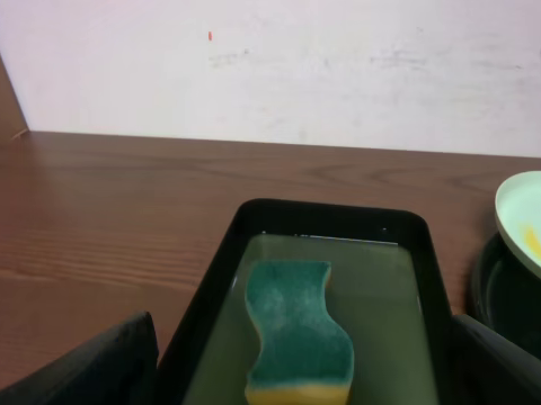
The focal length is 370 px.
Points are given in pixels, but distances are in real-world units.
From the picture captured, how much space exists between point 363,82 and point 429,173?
0.554ft

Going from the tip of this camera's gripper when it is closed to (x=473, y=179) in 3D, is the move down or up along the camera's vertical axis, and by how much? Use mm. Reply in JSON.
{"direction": "up", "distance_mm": 67}

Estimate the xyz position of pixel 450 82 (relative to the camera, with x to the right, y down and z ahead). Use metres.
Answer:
(0.266, -0.178, 0.519)

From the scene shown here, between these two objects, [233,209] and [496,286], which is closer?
[496,286]

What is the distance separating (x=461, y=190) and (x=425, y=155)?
11.4 centimetres

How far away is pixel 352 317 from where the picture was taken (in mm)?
301

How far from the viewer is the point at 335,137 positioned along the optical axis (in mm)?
597

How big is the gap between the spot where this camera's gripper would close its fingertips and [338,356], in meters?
0.16

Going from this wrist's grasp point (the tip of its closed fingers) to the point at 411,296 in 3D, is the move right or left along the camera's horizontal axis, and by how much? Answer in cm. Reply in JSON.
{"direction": "right", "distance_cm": 11.9}

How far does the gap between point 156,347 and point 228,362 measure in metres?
0.19

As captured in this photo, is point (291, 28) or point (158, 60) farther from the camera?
point (158, 60)

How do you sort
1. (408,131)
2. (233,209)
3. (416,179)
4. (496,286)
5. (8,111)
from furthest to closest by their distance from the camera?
(8,111)
(408,131)
(416,179)
(233,209)
(496,286)

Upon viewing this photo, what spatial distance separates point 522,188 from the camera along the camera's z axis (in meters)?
0.39

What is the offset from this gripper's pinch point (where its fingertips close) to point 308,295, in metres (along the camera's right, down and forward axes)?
(0.023, 0.039, 0.190)

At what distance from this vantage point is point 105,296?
33.6cm

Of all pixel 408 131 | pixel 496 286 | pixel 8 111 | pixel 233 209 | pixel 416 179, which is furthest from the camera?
pixel 8 111

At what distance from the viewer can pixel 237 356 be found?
0.904ft

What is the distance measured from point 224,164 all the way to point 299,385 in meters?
0.38

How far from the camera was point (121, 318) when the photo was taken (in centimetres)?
31.2

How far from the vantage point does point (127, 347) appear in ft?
0.27

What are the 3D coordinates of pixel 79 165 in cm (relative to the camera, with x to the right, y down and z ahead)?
(-28.1, -5.4, 56.6)

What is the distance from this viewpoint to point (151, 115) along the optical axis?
0.63 metres

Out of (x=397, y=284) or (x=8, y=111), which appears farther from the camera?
(x=8, y=111)

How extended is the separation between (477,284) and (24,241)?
1.502ft

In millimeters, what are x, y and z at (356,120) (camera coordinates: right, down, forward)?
(138, -130, 575)

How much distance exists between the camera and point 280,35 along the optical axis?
0.53 m

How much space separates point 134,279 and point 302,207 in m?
0.18
